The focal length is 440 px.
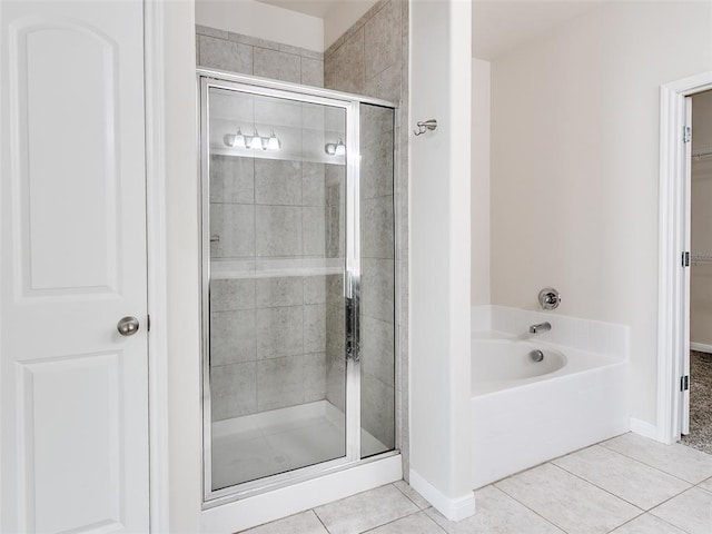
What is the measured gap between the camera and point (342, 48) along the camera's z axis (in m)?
2.81

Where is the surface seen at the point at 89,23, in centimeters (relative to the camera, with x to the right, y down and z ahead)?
(-87, -79, 143)

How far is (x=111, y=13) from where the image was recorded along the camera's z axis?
4.78 ft

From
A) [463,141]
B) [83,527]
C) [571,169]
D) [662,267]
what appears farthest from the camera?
[571,169]

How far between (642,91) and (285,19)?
2.30 m

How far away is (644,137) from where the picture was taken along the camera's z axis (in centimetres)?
258

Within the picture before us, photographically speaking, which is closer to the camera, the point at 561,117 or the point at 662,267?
the point at 662,267

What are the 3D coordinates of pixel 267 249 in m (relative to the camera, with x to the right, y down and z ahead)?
(-0.40, -0.08, 2.00)

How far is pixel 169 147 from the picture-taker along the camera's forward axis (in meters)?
1.49

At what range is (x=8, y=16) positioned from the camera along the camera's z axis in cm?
133

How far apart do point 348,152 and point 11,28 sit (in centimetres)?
128

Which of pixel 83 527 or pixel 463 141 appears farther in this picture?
pixel 463 141

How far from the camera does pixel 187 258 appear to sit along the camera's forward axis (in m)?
1.53

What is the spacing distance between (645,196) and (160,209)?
2609mm

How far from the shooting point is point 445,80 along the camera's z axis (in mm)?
1865

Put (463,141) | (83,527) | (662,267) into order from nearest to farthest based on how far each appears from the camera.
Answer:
(83,527) → (463,141) → (662,267)

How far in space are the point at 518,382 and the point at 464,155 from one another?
3.97ft

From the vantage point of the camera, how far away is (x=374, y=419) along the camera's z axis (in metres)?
2.19

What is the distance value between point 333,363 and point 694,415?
8.31ft

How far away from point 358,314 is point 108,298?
43.3 inches

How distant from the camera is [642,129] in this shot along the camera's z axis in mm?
2586

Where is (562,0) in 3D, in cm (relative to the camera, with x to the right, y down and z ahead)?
(126, -163, 269)

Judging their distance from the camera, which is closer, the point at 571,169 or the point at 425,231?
the point at 425,231
